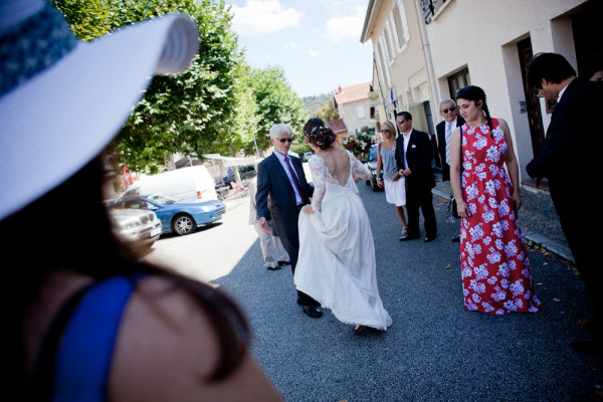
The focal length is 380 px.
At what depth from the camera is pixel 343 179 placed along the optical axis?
4.11 meters

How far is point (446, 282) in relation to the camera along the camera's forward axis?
4.70 m

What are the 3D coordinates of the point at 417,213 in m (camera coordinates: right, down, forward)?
(2.04, 0.22, 6.63)

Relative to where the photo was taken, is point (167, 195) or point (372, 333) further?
point (167, 195)

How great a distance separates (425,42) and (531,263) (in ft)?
32.2

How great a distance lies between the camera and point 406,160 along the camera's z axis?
6551 millimetres

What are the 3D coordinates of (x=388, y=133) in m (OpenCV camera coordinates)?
(1.61, -1.26, 7.00)

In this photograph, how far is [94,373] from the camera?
54cm

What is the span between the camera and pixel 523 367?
2.88m

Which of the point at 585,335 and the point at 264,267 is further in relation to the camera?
the point at 264,267

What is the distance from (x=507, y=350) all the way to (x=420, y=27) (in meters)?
11.5

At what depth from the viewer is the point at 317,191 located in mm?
4043

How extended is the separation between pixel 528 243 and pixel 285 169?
11.4ft

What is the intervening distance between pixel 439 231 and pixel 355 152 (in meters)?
4.90

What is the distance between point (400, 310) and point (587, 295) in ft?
5.79

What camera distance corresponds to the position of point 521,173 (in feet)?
27.4

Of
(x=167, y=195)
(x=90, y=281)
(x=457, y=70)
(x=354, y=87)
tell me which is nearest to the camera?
(x=90, y=281)

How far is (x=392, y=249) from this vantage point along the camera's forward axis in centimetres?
649

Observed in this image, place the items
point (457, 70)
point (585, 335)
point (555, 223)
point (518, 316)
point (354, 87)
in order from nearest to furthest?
point (585, 335)
point (518, 316)
point (555, 223)
point (457, 70)
point (354, 87)

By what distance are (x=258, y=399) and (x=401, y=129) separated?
642 cm

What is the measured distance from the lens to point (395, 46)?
16.8 meters

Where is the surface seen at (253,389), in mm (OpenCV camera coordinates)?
(-80, 315, 632)
